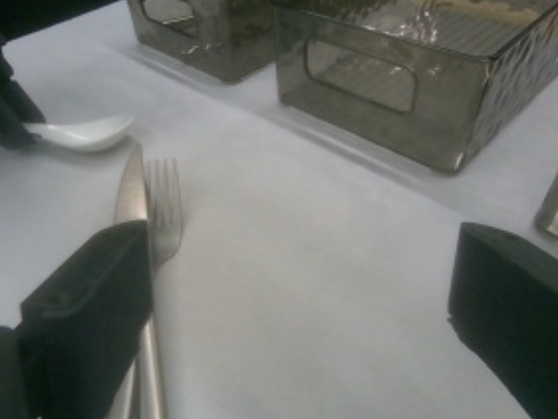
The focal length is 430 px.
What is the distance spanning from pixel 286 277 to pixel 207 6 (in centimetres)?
22.5

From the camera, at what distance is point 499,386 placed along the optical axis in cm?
17.8

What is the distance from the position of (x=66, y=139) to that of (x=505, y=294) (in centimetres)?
29.8

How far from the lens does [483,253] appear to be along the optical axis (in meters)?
0.089

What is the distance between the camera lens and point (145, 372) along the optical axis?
17.9 cm

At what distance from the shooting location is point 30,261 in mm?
238

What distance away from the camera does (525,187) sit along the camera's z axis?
0.261m

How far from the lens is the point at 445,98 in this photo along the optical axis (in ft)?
0.781

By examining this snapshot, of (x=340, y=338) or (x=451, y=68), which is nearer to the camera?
(x=340, y=338)

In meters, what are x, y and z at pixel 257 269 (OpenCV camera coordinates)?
(-0.012, 0.031, 0.227)

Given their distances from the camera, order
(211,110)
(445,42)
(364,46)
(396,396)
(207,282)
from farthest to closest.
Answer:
(445,42) → (211,110) → (364,46) → (207,282) → (396,396)

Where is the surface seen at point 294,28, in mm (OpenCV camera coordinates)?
(10, -119, 286)

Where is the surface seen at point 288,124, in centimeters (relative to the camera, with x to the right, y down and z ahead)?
(0.7, -6.3, 32.2)

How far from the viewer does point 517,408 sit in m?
0.172

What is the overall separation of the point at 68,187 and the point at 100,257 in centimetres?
23.2

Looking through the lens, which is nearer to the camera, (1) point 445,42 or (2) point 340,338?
(2) point 340,338

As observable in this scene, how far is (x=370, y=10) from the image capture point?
0.383 metres

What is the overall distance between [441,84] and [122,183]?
18.7 centimetres

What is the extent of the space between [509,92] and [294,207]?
148 millimetres

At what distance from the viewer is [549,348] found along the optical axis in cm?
7.4

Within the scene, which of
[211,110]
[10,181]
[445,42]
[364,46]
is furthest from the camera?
[445,42]

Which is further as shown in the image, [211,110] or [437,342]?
[211,110]

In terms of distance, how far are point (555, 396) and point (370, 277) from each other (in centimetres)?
14.7
